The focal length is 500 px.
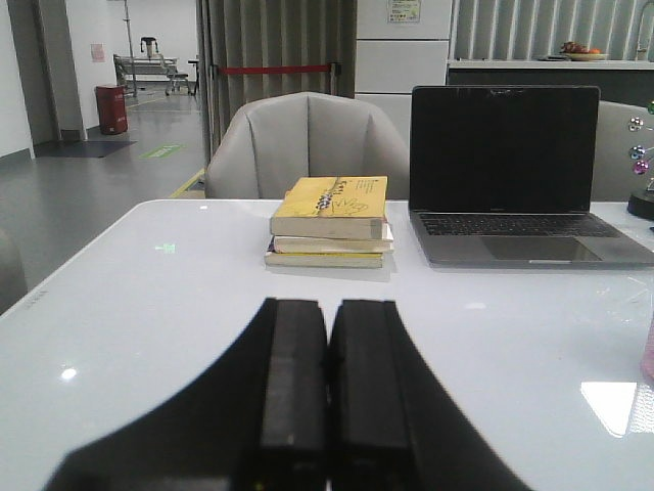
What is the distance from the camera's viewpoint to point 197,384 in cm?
8.0

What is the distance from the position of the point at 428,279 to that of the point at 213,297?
10.15 inches

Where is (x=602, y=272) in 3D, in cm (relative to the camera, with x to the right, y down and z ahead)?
(34.5, 6.3, 63.6)

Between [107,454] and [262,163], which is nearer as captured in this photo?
[107,454]

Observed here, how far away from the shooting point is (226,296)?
1.874ft

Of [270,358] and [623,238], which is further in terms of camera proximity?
[623,238]

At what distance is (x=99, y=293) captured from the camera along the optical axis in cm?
57.8

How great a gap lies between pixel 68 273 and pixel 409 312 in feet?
1.380

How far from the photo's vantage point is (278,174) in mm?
1188

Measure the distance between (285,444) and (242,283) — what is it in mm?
542

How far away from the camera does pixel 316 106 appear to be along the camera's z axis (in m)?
1.213

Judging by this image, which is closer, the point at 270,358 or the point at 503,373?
the point at 270,358

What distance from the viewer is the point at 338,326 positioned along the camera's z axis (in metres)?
0.104

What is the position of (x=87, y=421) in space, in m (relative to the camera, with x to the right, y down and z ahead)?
(-0.180, 0.149, 0.378)

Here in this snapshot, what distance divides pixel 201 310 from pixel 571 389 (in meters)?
0.361

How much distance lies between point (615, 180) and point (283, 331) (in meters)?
1.156

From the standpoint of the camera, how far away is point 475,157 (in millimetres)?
829

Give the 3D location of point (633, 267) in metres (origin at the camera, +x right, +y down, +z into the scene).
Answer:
(0.391, 0.057, 0.648)

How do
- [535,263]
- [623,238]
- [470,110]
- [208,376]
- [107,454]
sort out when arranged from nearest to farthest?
[107,454]
[208,376]
[535,263]
[623,238]
[470,110]

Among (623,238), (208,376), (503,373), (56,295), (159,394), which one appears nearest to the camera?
(208,376)

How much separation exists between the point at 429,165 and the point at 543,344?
1.345 feet

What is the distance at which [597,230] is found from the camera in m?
0.758

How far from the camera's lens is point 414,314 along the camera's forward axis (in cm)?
53.2
